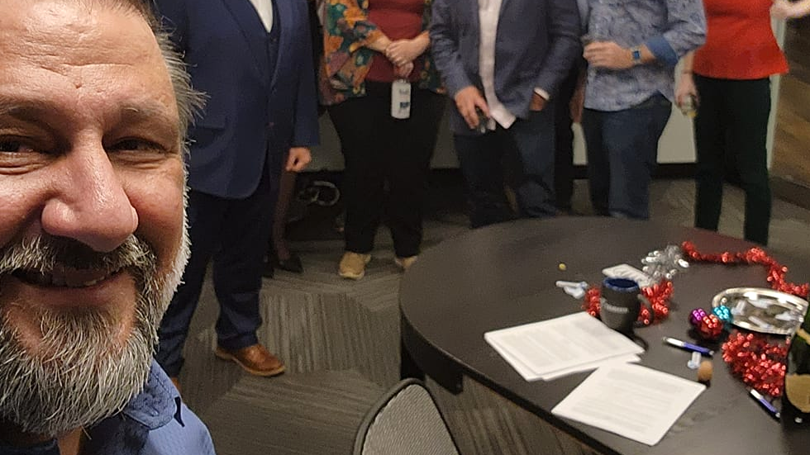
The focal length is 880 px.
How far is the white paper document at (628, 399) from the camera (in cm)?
162.1
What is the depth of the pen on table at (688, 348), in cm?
181.2
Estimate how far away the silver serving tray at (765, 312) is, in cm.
194.5
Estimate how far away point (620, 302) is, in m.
1.894
